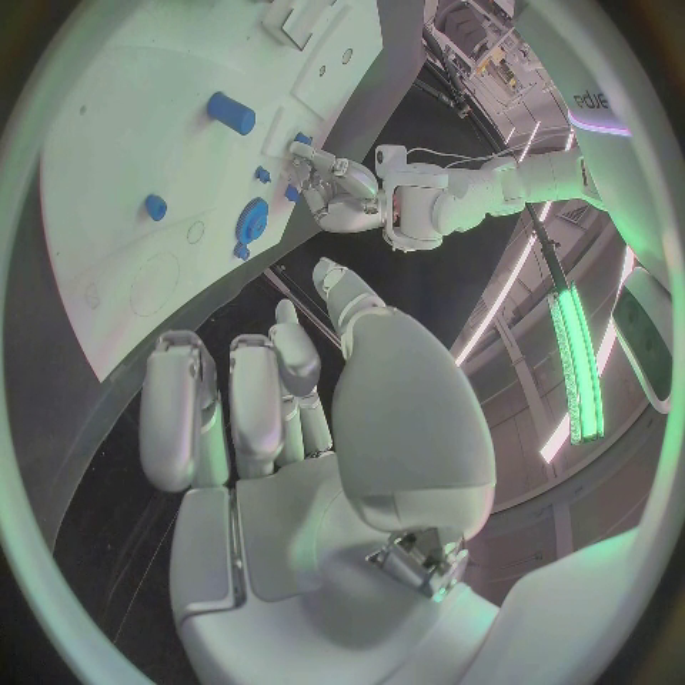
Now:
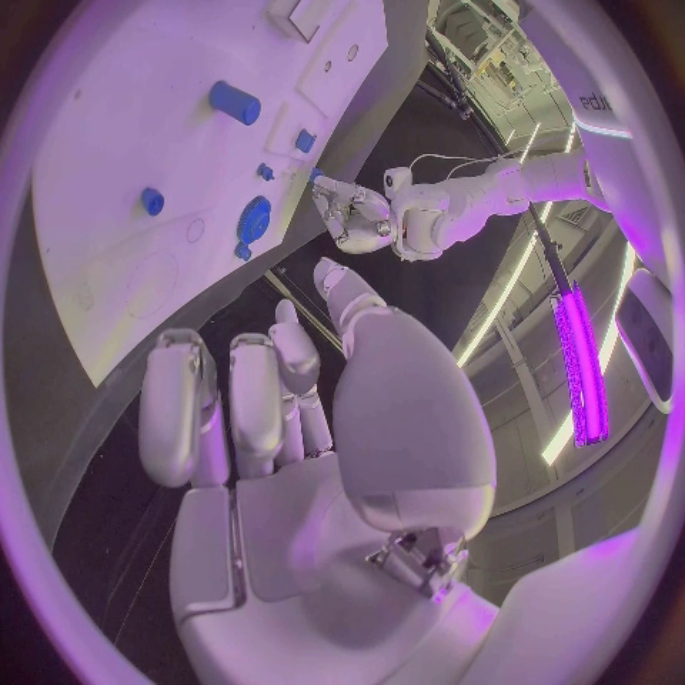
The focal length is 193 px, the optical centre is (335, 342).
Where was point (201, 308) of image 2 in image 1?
[202, 307]
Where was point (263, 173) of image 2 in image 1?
[260, 176]
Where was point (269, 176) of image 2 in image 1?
[266, 178]
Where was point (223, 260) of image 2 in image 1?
[222, 259]
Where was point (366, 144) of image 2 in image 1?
[362, 144]
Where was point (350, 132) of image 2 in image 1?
[346, 132]
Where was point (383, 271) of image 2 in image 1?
[381, 270]
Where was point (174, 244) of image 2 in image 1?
[176, 246]
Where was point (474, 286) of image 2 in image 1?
[472, 283]
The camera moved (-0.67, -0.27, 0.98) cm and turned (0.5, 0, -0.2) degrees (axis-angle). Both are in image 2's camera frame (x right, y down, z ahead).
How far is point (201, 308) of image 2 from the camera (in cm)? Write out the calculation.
Match in image 1: (202, 307)
Lens distortion: too large to triangulate
Depth by eye ≈ 25.7 cm
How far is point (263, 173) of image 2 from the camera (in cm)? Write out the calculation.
Match in image 1: (260, 176)
Lens distortion: too large to triangulate
Depth by eye ≈ 19.1 cm
